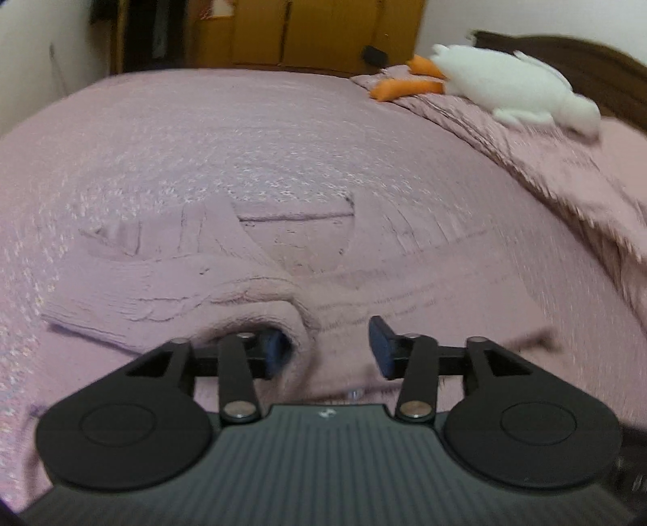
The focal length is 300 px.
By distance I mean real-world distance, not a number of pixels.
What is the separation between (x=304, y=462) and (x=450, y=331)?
0.651 feet

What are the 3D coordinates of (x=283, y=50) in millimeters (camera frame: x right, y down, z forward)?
(-354, -1632, 2021)

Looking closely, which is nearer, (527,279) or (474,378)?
(474,378)

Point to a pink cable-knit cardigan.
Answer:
(291, 247)

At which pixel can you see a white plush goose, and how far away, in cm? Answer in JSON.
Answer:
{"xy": [505, 84], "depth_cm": 64.5}

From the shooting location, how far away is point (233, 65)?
207.5 centimetres

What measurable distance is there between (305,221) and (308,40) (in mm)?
2384

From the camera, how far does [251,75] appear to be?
1.002 meters

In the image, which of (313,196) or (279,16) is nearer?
(313,196)

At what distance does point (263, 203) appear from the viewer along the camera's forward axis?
1.033 feet

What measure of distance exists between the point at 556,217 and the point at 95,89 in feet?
4.932

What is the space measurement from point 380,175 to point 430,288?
8.65 inches

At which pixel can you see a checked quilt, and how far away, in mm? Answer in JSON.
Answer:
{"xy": [545, 161], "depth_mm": 518}

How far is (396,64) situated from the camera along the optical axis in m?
2.201

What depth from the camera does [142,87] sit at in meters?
0.749

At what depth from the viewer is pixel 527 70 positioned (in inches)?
23.99

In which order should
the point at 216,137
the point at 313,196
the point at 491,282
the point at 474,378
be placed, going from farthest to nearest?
1. the point at 216,137
2. the point at 313,196
3. the point at 491,282
4. the point at 474,378

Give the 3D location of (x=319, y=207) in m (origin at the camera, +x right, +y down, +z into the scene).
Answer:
(-0.008, -0.050, 0.325)

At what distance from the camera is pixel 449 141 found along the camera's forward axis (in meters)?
0.664

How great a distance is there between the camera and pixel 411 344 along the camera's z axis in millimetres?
102
